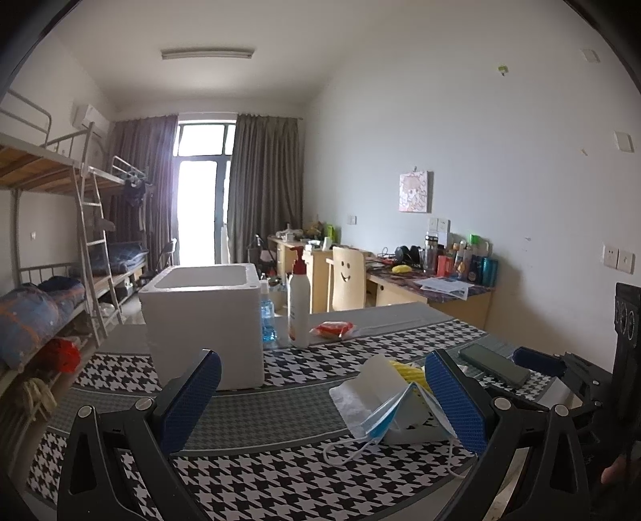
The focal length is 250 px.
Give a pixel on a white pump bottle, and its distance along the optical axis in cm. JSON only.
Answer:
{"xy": [299, 305], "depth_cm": 45.8}

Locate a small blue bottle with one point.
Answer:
(267,317)

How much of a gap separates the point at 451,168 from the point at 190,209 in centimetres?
357.0

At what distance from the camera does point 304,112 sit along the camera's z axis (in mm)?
3544

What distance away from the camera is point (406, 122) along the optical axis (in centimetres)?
156.6

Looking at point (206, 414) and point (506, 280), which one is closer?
point (206, 414)

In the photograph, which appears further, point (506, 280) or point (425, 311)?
point (506, 280)

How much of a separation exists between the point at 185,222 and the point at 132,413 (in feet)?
13.215

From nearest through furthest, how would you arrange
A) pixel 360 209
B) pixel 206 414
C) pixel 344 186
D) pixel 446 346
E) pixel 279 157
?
1. pixel 206 414
2. pixel 446 346
3. pixel 360 209
4. pixel 344 186
5. pixel 279 157

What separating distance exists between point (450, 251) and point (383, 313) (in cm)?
85.8

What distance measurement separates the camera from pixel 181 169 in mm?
3155

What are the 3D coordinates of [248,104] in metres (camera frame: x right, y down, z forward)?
(-1.204, -2.832, 3.150)

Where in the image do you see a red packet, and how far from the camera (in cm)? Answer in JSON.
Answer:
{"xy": [333, 329], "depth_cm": 52.0}

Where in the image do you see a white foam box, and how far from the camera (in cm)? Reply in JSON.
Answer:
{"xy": [204, 321], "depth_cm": 29.2}

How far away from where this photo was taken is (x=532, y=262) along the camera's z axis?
0.875 meters

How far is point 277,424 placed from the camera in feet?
0.894

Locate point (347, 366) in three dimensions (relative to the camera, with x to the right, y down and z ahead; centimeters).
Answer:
(4.5, 15.5, 41.8)

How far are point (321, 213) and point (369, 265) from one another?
1964 millimetres

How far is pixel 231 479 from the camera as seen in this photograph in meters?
0.178

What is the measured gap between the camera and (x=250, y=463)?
0.205m

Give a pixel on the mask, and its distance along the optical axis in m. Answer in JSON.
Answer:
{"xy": [385, 417], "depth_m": 0.238}

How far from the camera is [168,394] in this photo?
6.8 cm
